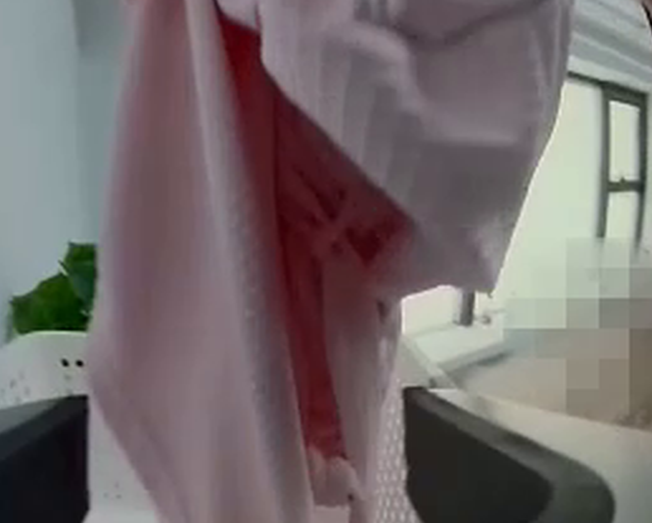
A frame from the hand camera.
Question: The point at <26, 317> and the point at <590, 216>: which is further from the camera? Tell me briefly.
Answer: The point at <590, 216> is further.

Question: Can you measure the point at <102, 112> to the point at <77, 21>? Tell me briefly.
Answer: About 323 millimeters.

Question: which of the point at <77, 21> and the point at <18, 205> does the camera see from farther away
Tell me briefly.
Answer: It would be the point at <77, 21>.

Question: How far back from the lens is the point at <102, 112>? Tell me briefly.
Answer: Close to 1087 millimeters.

